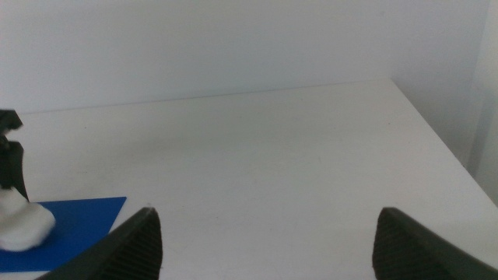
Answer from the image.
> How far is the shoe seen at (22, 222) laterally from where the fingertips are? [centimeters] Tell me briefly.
From here, 22.2 cm to the left.
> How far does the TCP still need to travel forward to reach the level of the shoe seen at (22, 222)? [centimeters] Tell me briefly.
It's 18.6 cm.
